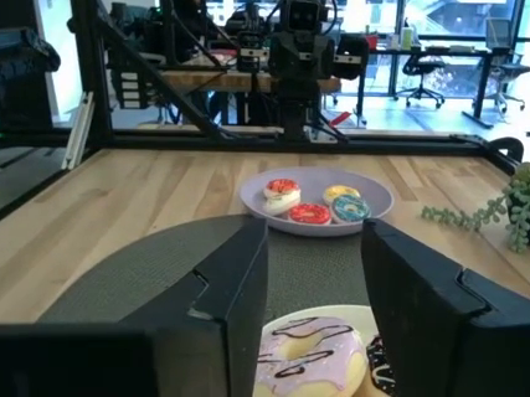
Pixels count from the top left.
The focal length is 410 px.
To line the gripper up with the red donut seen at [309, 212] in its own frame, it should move 1.7 centimetres to the right and 15.5 centimetres down.
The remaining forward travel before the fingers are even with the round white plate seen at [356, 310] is 16.9 centimetres.
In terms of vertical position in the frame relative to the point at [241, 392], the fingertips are further up.
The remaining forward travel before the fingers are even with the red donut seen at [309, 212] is 33.5 centimetres.
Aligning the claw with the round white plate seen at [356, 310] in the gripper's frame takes 4.6 centimetres to the right and 16.1 centimetres down.
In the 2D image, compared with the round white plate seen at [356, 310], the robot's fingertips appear higher.
